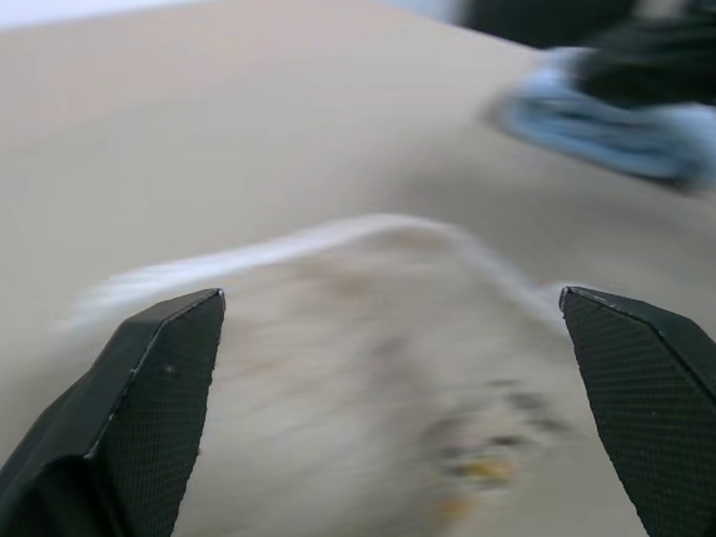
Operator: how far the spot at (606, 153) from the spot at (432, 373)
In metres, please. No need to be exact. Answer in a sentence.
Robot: The estimated distance from the spot at (432, 373) to the spot at (606, 153) is 0.25 m.
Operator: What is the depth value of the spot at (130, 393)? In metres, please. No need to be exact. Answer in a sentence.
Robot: In this image, the depth of the spot at (130, 393) is roughly 0.06 m.
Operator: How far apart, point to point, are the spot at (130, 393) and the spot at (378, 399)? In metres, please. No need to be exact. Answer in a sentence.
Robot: The real-world distance between the spot at (130, 393) and the spot at (378, 399) is approximately 0.12 m.
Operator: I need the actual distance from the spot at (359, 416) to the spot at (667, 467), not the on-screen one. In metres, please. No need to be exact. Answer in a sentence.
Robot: The actual distance between the spot at (359, 416) and the spot at (667, 467) is close to 0.11 m.
